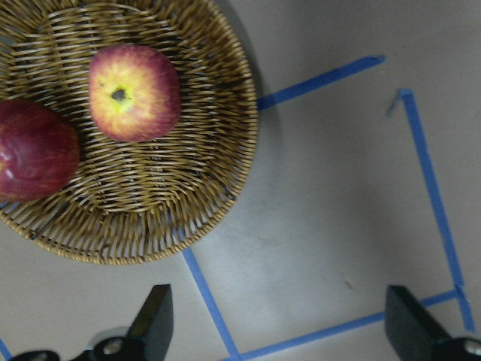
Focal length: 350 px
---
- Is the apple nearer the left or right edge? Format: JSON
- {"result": "left"}
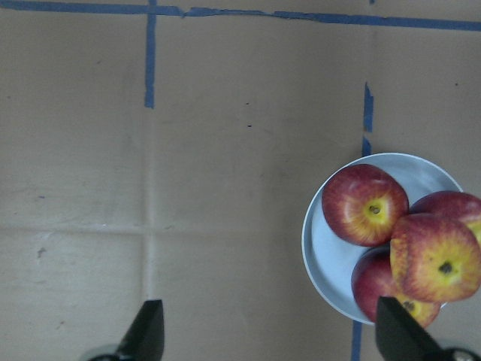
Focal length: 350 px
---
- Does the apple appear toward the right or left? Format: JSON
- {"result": "right"}
